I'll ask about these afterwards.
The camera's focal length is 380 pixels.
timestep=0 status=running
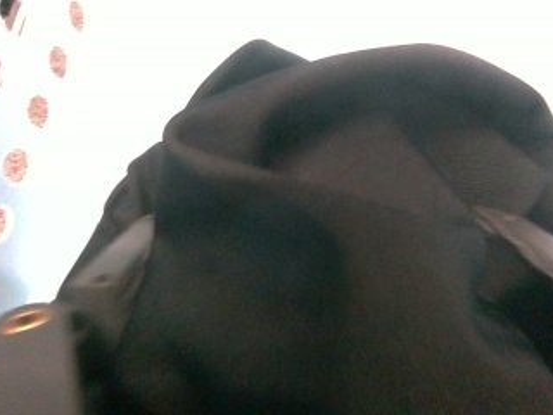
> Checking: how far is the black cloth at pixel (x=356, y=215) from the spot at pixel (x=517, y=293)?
0.036 metres
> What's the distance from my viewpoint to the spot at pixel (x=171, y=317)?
0.072 metres
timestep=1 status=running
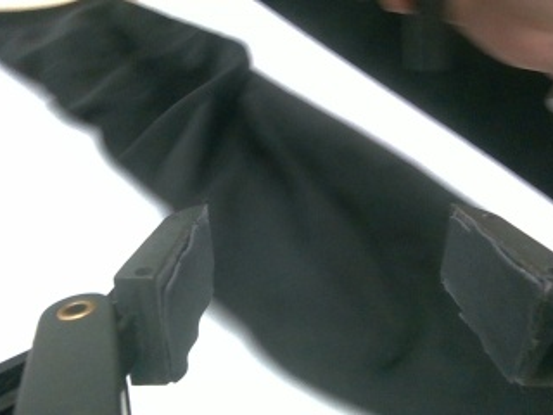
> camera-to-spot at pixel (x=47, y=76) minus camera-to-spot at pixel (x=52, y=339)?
0.211 metres
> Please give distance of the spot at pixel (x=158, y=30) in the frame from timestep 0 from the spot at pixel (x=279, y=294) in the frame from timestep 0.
0.102 metres
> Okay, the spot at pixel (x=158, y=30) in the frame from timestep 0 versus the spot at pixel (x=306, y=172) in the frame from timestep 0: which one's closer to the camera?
The spot at pixel (x=306, y=172) in the frame from timestep 0
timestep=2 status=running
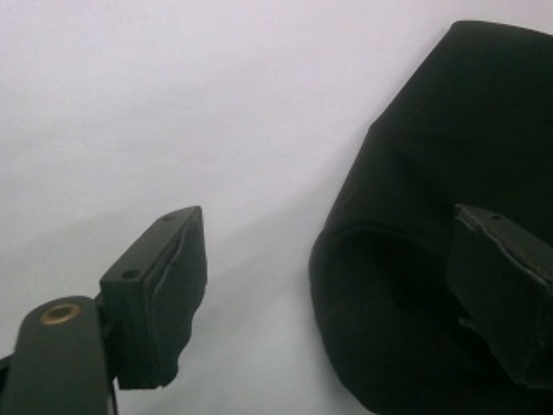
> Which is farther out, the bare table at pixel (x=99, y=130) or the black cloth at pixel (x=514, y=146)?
The black cloth
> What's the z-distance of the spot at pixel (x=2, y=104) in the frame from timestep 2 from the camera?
0.149 metres
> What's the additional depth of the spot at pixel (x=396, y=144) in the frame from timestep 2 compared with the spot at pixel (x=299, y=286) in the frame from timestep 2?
0.036 metres
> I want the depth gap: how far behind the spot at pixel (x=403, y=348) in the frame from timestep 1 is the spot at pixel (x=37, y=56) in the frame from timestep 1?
0.062 metres
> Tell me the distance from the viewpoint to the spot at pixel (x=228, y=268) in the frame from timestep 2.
0.136 metres
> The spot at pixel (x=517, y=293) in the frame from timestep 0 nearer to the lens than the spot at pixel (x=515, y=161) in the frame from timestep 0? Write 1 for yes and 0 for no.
1
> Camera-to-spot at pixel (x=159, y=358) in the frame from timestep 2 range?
0.070 metres
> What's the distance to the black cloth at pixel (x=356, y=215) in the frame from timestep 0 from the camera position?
0.081 metres
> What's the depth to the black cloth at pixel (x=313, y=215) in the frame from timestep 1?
0.267 metres
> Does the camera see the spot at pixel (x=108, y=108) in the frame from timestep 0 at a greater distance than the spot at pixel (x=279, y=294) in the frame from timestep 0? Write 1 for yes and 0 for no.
1
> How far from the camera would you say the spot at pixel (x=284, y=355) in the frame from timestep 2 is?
0.127 metres
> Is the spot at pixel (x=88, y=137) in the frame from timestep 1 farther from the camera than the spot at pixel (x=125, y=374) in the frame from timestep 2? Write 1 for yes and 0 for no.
1
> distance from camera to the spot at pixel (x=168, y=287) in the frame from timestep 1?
0.072 metres
